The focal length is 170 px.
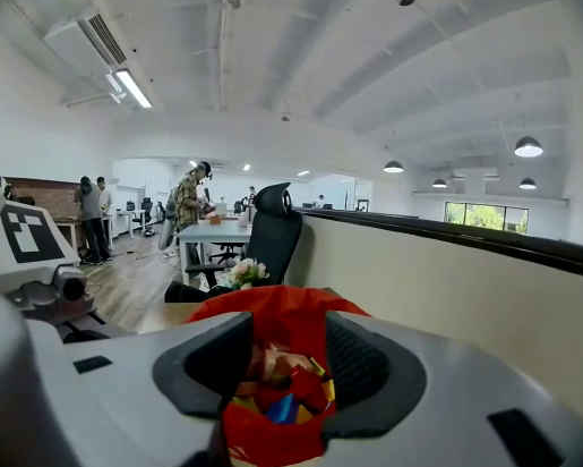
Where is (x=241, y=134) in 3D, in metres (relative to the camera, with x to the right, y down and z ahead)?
(-1.259, -2.514, 3.865)

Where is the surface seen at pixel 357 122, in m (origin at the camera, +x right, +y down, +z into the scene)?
(1.791, -2.969, 3.972)

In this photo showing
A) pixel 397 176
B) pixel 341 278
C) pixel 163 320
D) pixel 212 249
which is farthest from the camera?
pixel 397 176

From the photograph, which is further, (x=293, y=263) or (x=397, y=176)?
(x=397, y=176)

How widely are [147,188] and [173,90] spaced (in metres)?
3.122

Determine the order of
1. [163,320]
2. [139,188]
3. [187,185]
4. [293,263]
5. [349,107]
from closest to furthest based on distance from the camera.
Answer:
1. [163,320]
2. [293,263]
3. [187,185]
4. [349,107]
5. [139,188]

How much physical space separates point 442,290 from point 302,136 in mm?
4748

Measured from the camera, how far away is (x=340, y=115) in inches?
147.16

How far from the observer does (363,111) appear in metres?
3.448

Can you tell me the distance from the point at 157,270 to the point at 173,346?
10.697ft

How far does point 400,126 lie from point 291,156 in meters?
3.034

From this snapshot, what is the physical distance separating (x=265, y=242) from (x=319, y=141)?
4.353 meters

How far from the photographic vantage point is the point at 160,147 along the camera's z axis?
345.0 cm

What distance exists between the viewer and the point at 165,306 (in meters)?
0.414

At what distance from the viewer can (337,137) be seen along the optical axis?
4.357m

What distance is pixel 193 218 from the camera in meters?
1.912

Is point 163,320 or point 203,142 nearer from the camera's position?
point 163,320

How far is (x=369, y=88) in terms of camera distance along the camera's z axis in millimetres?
2701

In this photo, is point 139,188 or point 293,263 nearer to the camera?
point 293,263

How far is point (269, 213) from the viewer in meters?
0.919

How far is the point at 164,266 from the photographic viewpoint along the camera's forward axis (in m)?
2.573

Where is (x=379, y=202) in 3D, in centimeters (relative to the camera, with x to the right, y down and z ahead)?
(281.7, -97.8, 506.8)

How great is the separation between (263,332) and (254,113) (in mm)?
4829
